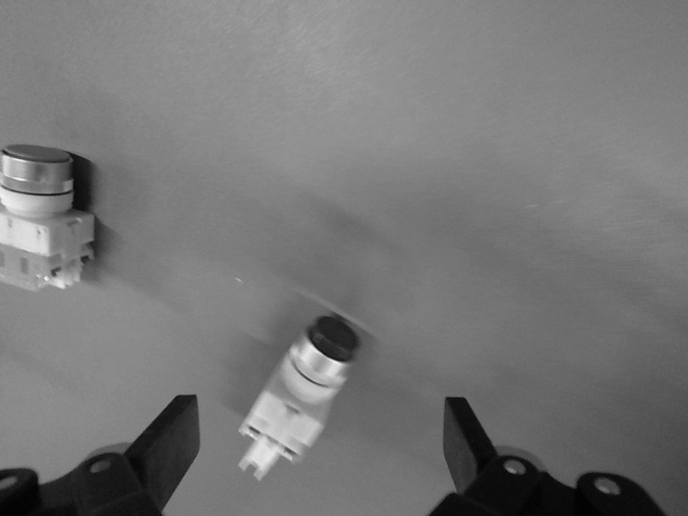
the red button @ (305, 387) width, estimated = 1.3in
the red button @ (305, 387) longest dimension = 3.4in
